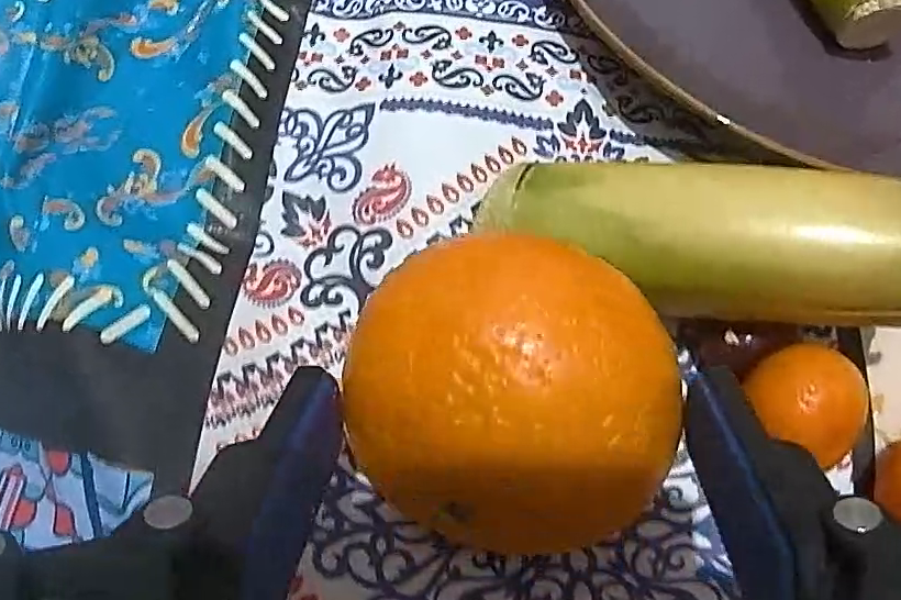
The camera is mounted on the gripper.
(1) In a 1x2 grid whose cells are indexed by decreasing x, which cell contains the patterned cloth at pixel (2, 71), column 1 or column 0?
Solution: column 1
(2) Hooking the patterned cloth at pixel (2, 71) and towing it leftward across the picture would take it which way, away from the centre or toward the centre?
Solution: away from the centre
